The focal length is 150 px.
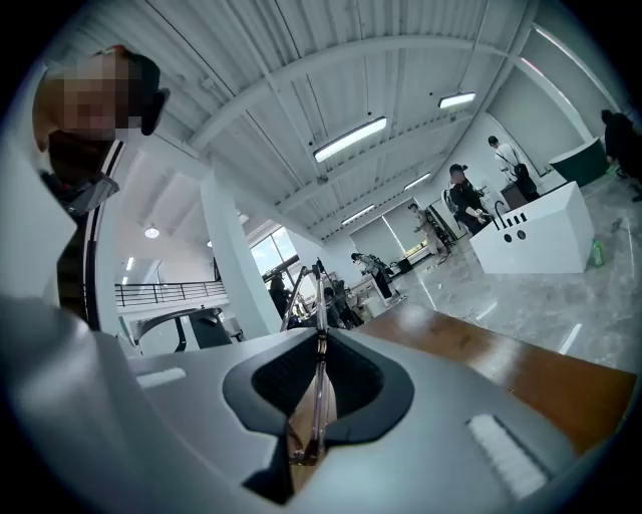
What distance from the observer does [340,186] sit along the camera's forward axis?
10.838ft

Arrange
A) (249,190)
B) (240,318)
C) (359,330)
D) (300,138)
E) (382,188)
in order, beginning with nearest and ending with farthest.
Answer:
(359,330)
(240,318)
(300,138)
(249,190)
(382,188)

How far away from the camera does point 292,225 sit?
11.455ft

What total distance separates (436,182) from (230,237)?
5815 millimetres

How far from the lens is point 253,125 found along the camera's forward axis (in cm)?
130.0

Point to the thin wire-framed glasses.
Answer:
(317,404)

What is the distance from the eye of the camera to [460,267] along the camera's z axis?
241.7cm

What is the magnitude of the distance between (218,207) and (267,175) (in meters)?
1.238

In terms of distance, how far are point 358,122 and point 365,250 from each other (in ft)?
12.172

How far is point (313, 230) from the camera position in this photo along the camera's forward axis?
4.652 meters

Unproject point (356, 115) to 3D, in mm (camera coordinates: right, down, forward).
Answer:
(494, -2009, 1721)

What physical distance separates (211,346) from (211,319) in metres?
0.213

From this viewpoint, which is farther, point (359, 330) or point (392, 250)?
point (392, 250)

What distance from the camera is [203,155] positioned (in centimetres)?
121.4

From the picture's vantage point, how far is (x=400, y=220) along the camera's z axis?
4656mm

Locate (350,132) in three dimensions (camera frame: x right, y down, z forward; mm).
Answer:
(365, -1597, 1648)

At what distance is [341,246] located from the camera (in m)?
4.990

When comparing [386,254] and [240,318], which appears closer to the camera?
[240,318]
